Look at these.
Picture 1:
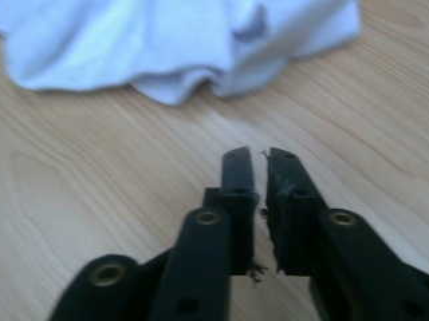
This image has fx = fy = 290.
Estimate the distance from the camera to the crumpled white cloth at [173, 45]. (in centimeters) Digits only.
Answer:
15.2
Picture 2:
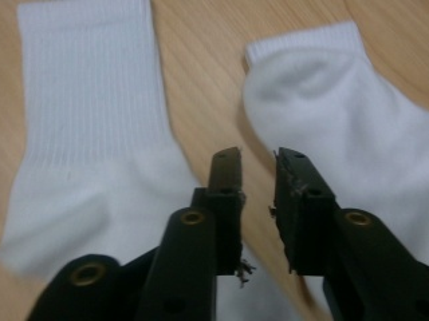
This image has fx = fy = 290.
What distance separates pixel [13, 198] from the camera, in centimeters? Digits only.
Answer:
14.2
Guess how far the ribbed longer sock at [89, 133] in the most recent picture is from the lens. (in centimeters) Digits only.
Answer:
15.0
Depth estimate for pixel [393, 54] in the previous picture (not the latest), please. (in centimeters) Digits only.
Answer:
16.7
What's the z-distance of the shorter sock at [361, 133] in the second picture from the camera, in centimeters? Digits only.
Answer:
14.8
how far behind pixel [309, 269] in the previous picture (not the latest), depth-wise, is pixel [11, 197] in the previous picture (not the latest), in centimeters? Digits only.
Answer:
6.4
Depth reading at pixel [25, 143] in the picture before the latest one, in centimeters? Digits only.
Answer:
15.1
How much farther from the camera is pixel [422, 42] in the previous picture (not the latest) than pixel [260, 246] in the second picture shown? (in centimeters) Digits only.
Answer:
3.0
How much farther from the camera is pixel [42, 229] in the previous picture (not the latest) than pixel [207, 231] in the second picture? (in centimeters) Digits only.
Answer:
6.8
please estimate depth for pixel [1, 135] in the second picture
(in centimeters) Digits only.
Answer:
15.2
